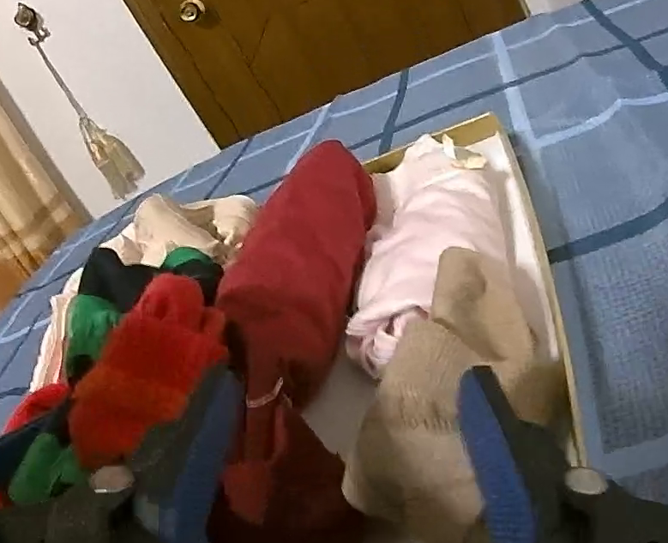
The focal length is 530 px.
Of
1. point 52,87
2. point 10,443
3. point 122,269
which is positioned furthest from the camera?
point 52,87

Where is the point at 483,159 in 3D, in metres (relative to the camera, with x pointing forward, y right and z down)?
(0.256, 0.076, -0.056)

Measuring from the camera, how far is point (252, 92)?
1273 mm

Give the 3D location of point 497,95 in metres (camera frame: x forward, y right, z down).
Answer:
(0.364, 0.122, -0.130)

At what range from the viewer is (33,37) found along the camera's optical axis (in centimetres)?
111.2

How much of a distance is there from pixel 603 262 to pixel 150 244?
0.246 m

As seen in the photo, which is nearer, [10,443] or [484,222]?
[10,443]

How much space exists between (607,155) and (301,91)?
1143 mm

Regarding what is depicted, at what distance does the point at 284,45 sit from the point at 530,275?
1184 millimetres

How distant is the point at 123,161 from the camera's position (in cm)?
130.4

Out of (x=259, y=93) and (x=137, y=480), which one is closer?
(x=137, y=480)

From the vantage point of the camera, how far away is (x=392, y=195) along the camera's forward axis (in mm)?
268

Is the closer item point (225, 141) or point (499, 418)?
point (499, 418)

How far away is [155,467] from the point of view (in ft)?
0.275

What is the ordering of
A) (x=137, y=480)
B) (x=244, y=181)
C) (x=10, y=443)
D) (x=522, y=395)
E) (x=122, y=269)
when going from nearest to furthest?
(x=137, y=480), (x=522, y=395), (x=10, y=443), (x=122, y=269), (x=244, y=181)

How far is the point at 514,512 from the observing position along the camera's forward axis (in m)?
0.080

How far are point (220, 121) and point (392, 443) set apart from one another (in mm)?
1284

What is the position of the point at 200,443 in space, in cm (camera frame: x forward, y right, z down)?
(9.4, -2.5, 3.3)

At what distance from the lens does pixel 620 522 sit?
0.218 ft

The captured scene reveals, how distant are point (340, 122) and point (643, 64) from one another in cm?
29.3

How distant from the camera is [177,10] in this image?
1.144 m

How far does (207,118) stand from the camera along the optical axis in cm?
129.4

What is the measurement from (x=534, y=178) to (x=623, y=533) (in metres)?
0.225
